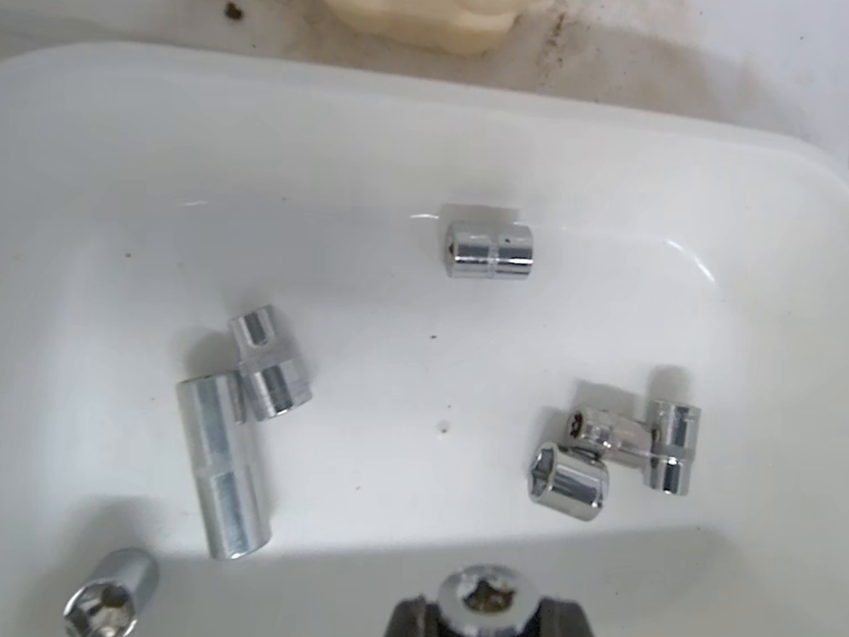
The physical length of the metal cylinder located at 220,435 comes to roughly 0.049 metres.
